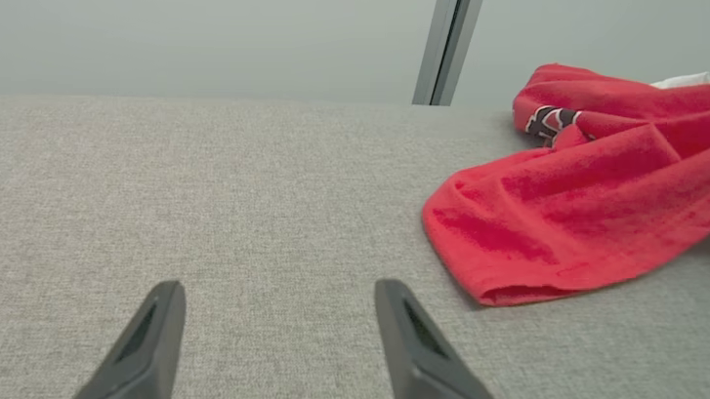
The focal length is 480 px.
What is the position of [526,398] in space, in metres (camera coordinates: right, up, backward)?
(0.064, -0.075, -0.186)

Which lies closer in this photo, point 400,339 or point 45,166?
point 400,339

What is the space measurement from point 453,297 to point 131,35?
56.7cm

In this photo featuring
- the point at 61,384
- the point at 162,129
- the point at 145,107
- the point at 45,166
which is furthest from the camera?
the point at 145,107

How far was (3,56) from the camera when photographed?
57.8 centimetres

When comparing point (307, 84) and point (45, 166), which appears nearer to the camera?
point (45, 166)

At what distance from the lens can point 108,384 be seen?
0.223 ft

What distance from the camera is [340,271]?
8.80 inches

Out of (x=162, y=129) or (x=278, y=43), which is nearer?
(x=162, y=129)

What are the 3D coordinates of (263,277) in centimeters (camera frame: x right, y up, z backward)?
(-4.1, -3.5, -21.3)

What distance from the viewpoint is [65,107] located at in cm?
35.2

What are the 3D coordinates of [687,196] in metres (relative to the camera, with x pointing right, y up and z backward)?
(0.166, 0.001, -0.264)

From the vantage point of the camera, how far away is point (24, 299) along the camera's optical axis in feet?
0.598

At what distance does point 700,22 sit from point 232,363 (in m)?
0.891

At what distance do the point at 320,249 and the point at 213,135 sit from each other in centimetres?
14.3

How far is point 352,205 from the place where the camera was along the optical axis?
10.66 inches

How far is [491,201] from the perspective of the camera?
0.827 feet

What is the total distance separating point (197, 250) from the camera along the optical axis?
0.222 m

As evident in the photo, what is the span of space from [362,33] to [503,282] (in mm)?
530

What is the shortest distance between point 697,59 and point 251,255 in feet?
2.849

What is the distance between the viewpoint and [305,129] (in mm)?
358

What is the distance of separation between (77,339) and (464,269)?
0.165m

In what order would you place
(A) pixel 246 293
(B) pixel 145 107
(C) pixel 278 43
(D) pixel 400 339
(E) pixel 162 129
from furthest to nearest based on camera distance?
(C) pixel 278 43, (B) pixel 145 107, (E) pixel 162 129, (A) pixel 246 293, (D) pixel 400 339
